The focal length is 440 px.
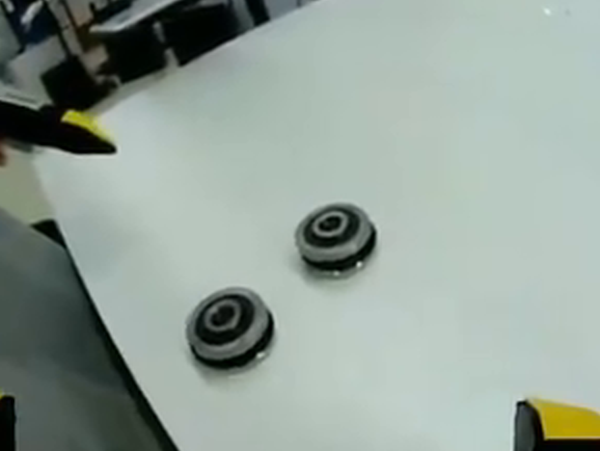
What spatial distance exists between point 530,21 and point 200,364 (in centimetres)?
46.8

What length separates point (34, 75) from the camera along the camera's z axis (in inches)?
96.73

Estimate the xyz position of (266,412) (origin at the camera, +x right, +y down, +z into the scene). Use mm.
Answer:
(-14, 85, 187)

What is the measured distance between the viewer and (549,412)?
9.1 centimetres

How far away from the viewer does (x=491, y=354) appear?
175 mm

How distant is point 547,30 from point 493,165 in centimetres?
24.5

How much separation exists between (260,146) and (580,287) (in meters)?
0.266

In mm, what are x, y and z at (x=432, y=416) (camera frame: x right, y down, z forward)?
(55, 79, 164)

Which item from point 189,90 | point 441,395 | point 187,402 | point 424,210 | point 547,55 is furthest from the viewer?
point 189,90

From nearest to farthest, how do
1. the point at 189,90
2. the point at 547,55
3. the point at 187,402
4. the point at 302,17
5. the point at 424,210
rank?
1. the point at 187,402
2. the point at 424,210
3. the point at 547,55
4. the point at 189,90
5. the point at 302,17

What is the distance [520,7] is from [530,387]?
46.9 cm

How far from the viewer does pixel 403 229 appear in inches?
9.69

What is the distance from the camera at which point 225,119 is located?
422 millimetres

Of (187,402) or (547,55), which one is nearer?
(187,402)

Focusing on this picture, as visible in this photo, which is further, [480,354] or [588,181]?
[588,181]

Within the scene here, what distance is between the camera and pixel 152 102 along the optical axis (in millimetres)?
528

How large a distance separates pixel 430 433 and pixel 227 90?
0.421 meters

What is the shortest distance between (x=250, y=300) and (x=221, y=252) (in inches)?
2.73

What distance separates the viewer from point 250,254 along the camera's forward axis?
0.268 metres

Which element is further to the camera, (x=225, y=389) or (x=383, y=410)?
(x=225, y=389)

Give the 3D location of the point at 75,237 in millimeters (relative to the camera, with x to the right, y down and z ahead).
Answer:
(-190, 14, 342)

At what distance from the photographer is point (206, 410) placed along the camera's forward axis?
0.195 meters

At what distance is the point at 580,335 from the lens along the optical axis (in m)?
0.164
